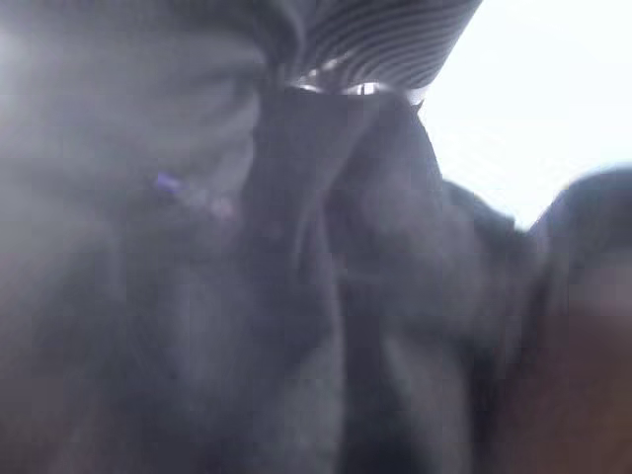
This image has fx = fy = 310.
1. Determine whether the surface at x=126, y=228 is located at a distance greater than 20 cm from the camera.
no
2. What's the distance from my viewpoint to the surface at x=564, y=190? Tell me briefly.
Estimated at 9.7 cm.
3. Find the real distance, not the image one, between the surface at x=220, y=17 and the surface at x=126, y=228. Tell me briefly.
About 6.0 cm.
